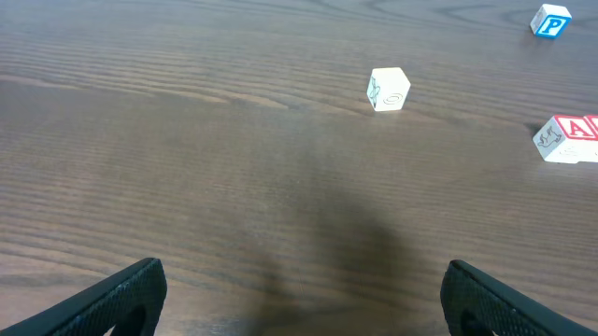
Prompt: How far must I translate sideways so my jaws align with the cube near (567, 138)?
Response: My estimate is 22.5 centimeters right.

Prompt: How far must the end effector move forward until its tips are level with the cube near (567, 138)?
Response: 16.8 centimeters in the pointing direction.

